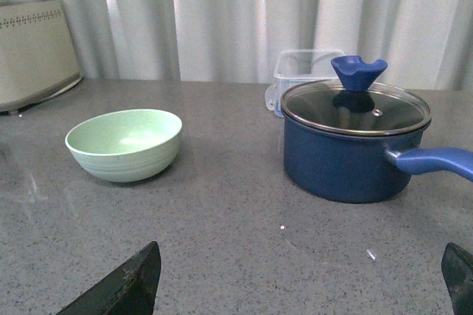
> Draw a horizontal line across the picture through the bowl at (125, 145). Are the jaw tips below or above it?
below
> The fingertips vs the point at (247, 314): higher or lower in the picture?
higher
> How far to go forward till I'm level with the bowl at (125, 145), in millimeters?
344 millimeters
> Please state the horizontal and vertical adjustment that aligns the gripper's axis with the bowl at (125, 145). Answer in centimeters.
left: 20.0 centimeters / down: 12.7 centimeters
